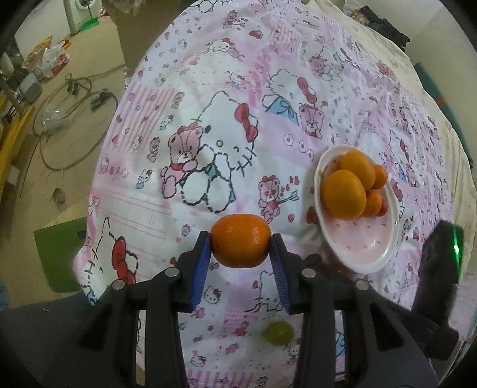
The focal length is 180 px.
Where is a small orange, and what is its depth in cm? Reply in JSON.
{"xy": [239, 237], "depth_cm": 10.8}
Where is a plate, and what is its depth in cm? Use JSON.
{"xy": [363, 244], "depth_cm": 22.6}
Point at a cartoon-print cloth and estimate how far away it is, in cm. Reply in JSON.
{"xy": [229, 113], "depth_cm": 19.3}
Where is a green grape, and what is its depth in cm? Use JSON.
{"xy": [279, 333], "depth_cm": 14.6}
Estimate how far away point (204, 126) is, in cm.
18.1
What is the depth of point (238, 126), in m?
0.197
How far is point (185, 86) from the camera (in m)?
0.206
